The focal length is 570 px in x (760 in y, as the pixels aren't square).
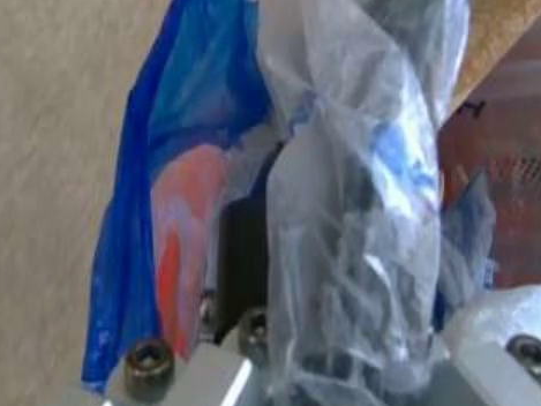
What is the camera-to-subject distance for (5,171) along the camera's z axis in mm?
428

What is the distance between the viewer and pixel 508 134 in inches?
10.23

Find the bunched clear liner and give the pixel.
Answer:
(357, 238)

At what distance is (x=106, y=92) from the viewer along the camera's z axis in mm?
479

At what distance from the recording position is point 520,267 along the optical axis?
25.9 centimetres

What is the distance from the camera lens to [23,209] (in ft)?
1.416

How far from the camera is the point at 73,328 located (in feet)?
1.444

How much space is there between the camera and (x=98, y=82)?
0.477 m
